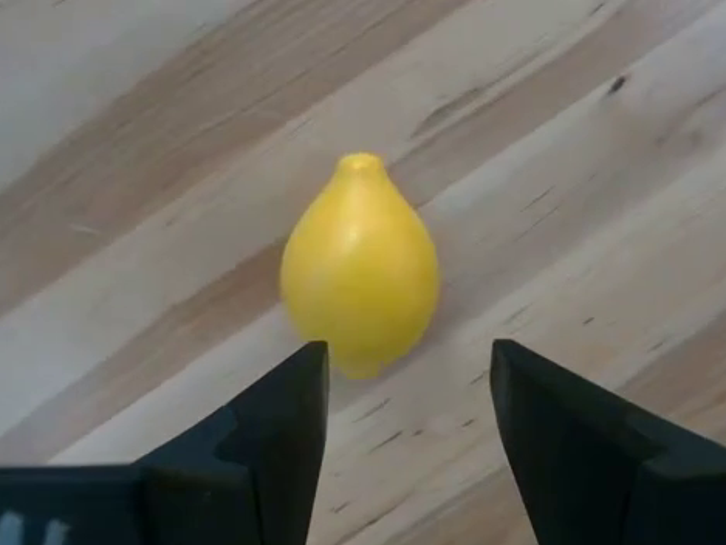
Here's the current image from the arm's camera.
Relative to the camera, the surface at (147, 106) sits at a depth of 15 centimeters.
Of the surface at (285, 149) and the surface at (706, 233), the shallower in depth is the surface at (285, 149).
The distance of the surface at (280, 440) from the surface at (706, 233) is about 19 centimeters.
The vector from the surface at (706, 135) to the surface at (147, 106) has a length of 19 centimeters.
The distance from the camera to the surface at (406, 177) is 16 centimeters.
